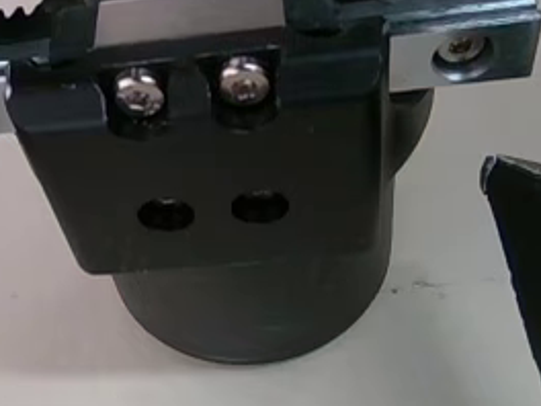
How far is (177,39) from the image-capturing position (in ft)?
0.249

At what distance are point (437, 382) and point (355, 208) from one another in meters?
0.043

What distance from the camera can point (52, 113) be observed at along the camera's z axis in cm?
7.6

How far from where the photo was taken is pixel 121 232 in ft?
0.292

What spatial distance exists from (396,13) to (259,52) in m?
0.017

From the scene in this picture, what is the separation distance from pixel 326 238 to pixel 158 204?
1.9cm

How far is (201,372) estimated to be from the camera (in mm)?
125

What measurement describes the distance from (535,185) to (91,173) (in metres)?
0.048

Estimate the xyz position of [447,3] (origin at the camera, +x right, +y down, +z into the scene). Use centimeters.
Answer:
(1.7, -2.0, 8.2)

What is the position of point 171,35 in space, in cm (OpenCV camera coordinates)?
(-1.0, -1.6, 7.6)

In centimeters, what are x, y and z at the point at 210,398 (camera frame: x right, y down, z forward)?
(-0.9, 2.9, 12.3)

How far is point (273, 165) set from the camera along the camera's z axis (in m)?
0.082

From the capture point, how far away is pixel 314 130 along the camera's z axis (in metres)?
0.078

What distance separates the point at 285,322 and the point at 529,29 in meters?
0.054

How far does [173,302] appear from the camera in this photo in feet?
0.374

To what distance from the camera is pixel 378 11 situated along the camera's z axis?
0.273 feet

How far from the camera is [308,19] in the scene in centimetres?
7.6

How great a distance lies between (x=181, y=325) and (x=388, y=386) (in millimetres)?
31
